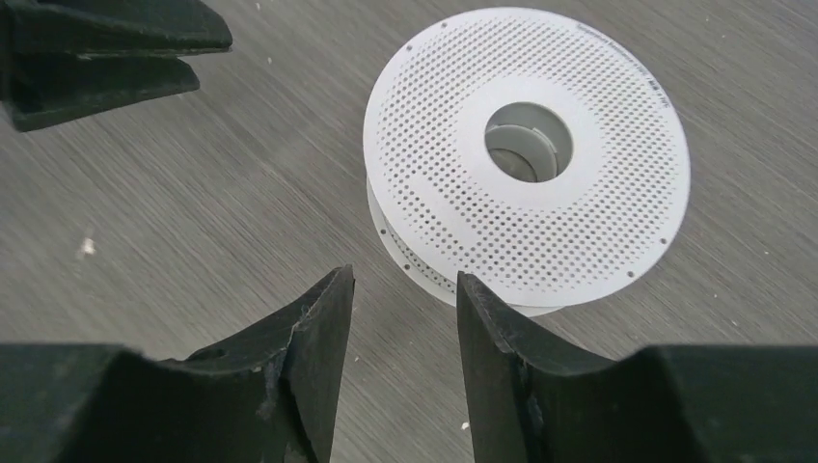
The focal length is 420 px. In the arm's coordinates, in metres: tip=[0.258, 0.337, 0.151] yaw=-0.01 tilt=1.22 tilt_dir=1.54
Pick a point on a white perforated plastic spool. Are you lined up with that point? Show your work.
White perforated plastic spool: pixel (558, 238)
Where the gripper would land if lowered vertically: (397, 325)
Gap right in the picture ≈ 0.088 m
Gap up in the picture ≈ 0.041 m
Picture right, in the arm's axes = (cos(yaw), sin(yaw)) = (cos(-0.01), sin(-0.01)) = (1.000, -0.010)
Picture up, in the arm's axes = (-sin(yaw), cos(yaw)) = (0.010, 1.000)
Move = gap right * picture right + gap up * picture up = 0.088 * (1.000, -0.010) + 0.041 * (0.010, 1.000) = (0.088, 0.040) m
New position = tip + move = (0.258, 0.337) + (0.088, 0.040) = (0.346, 0.377) m
Distance to move = sqrt(0.088^2 + 0.040^2) = 0.097 m
Lined up (within 0.02 m)? 0.097 >= 0.02, so no
